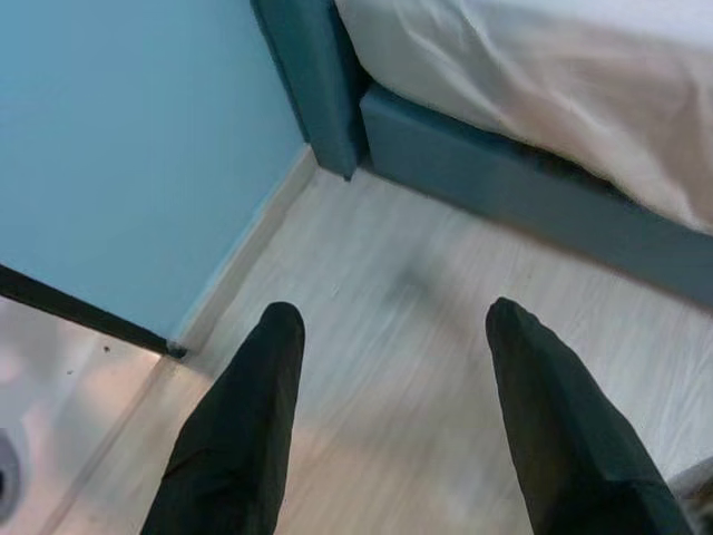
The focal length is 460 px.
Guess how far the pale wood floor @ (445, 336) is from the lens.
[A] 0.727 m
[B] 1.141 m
A
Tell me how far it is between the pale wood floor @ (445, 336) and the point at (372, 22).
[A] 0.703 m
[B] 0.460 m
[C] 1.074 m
B
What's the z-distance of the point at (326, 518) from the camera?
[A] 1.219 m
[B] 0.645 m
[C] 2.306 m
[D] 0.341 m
B
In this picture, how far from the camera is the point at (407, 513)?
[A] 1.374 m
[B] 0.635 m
B
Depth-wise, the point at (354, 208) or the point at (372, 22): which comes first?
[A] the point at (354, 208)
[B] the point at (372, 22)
B
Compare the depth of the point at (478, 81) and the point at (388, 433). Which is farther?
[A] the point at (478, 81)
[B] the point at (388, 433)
B
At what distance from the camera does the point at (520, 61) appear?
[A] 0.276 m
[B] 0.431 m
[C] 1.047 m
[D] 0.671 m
B
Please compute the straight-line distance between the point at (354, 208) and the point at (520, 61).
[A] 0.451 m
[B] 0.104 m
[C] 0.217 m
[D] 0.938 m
A
